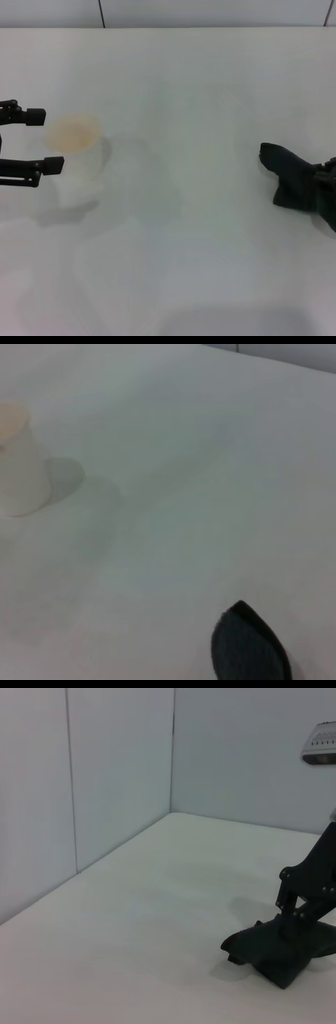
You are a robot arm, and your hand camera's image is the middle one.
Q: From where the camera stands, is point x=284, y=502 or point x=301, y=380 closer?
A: point x=284, y=502
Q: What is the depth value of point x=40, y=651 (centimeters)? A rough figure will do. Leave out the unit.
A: 29
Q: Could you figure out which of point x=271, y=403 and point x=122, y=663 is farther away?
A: point x=271, y=403
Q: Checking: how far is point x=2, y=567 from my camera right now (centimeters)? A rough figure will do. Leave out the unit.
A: 35
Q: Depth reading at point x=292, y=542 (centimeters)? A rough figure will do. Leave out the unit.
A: 32
